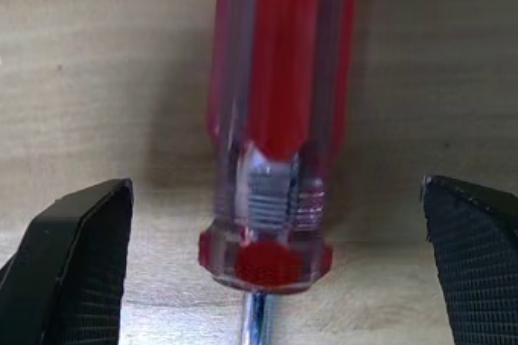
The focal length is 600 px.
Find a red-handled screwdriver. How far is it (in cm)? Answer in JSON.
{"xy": [285, 23], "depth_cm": 9.7}
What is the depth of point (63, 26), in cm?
11.7
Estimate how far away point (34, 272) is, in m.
0.07
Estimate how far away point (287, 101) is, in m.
0.10
